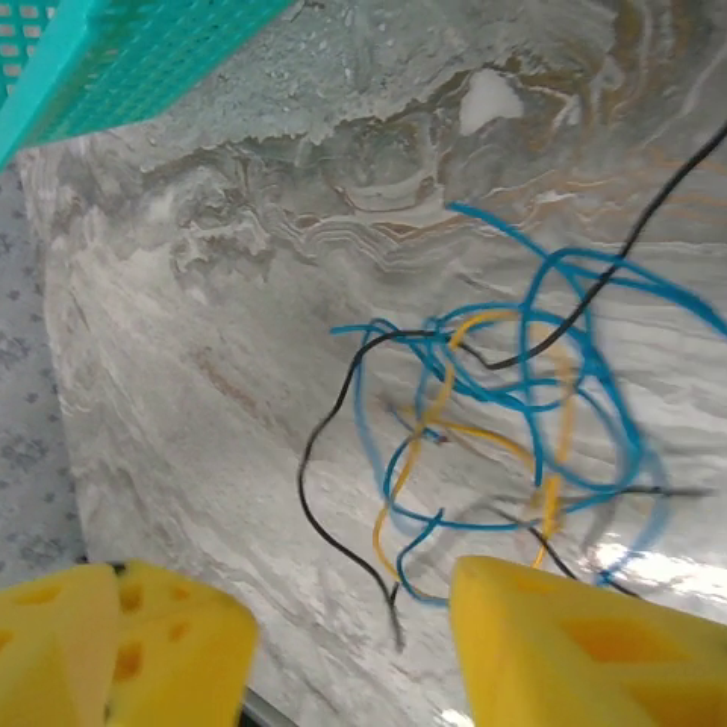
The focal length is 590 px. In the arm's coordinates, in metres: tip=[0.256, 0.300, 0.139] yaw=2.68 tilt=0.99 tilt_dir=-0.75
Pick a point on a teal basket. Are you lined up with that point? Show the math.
Teal basket: at (38, 71)
Where the gripper would land if lowered vertically: (645, 437)
Gap right in the image ≈ -0.142 m
Gap up in the image ≈ 0.110 m
Image right, in the arm's axes = (cos(yaw), sin(yaw)) = (cos(2.68), sin(2.68)) = (-0.895, 0.445)
Image up, in the arm's axes = (-sin(yaw), cos(yaw)) = (-0.445, -0.895)
Move = gap right × image right + gap up × image up = -0.142 × (-0.895, 0.445) + 0.110 × (-0.445, -0.895) = (0.078, -0.162) m
New position = tip + move = (0.256, 0.300) + (0.078, -0.162) = (0.334, 0.138) m
Length of the move = √(0.078² + (-0.162)²) = 0.180 m
Lined up (within 0.02 m)? 0.180 ≥ 0.02, so no
